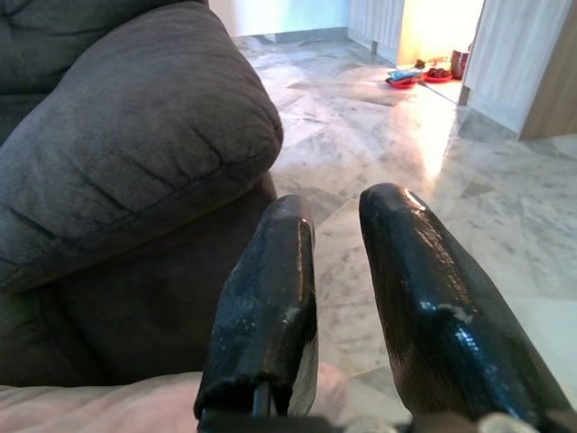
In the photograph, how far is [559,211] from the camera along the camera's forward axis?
1.024 m

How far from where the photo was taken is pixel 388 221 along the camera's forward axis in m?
0.075

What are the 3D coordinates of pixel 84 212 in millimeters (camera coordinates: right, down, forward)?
(-141, 3, 252)

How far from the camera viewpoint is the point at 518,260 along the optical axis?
2.893ft

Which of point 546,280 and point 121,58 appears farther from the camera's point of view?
point 546,280

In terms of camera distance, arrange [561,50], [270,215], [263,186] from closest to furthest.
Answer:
[270,215] → [263,186] → [561,50]

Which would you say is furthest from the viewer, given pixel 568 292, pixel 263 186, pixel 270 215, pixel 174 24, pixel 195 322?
pixel 568 292

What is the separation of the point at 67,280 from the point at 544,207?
3.889ft

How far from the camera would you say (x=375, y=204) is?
0.270ft

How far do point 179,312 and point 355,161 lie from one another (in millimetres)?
1033

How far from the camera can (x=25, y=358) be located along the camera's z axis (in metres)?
0.340

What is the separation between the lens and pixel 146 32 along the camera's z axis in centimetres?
45.8

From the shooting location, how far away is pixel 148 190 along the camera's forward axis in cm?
25.5

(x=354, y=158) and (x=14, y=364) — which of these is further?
(x=354, y=158)

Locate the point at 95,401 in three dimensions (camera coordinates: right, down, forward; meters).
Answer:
(-0.192, 0.195, 0.361)

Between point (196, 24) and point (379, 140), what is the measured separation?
3.416ft

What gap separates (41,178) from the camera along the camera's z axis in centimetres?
25.4

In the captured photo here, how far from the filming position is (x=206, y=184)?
26.6cm

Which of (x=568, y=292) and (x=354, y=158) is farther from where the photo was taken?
(x=354, y=158)

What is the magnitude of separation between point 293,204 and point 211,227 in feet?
0.784

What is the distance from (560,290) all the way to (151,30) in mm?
958

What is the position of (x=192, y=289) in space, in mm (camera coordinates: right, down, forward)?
(-94, 82, 365)

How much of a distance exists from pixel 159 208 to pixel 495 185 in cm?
116.7
